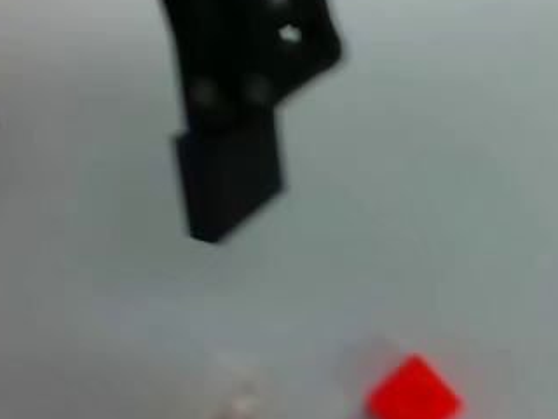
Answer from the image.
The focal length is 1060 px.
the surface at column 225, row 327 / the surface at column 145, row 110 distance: 60 mm
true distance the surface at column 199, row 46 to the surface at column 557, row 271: 129 mm
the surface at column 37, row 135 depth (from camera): 269 mm
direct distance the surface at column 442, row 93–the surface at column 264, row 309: 70 mm
